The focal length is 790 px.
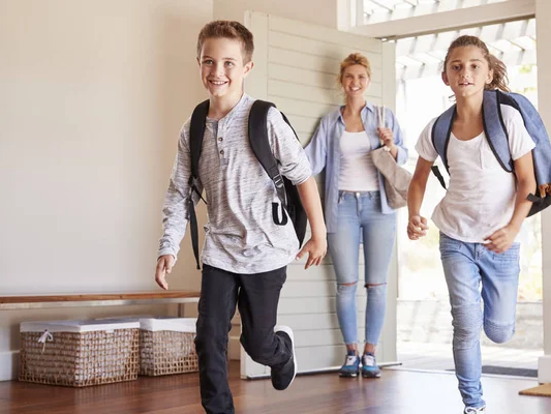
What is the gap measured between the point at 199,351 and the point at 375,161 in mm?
2057

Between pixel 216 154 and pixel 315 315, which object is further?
pixel 315 315

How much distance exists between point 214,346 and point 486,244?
2.89 ft

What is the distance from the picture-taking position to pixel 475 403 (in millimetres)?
2507

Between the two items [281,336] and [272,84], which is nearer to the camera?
[281,336]

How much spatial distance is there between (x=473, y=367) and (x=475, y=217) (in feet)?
1.56

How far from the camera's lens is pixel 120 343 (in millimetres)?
3862

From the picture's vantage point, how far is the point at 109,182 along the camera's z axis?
4434 mm

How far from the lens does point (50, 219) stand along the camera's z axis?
13.5 ft

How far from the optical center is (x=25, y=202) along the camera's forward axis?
13.1 feet

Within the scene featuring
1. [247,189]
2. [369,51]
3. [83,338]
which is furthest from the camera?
[369,51]

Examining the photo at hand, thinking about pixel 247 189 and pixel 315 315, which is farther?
pixel 315 315

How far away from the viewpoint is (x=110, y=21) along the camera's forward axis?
14.7 feet

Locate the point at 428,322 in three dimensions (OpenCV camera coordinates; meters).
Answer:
(1.44, 1.08, 7.43)

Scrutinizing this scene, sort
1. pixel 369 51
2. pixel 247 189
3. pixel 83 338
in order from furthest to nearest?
pixel 369 51, pixel 83 338, pixel 247 189

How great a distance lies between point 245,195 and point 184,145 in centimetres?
27

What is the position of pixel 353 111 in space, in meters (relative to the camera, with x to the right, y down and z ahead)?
(0.41, -0.50, 4.18)

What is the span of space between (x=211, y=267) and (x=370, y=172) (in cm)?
200

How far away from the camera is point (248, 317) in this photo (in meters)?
2.33

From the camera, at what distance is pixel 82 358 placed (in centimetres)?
366

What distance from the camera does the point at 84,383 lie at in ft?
12.0

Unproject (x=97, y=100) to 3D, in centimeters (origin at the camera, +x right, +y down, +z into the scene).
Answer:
(-98, -59, 438)

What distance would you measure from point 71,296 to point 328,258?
4.49 feet
